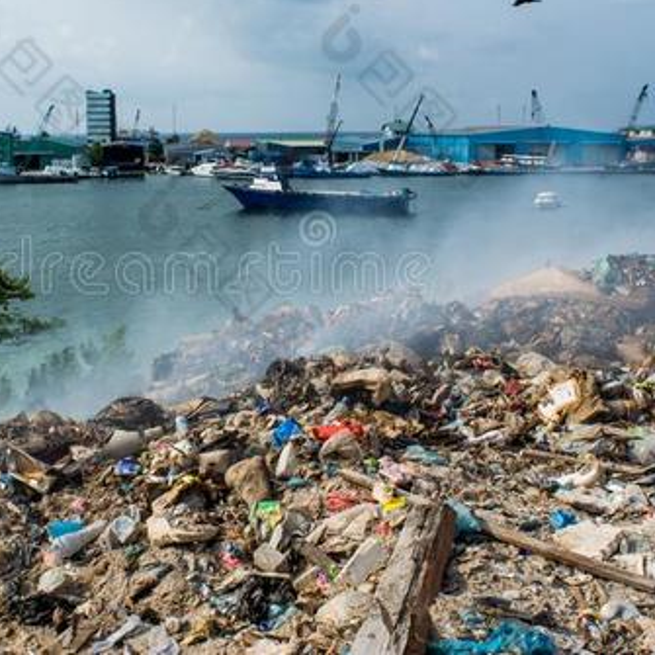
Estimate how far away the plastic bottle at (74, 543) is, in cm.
458.6
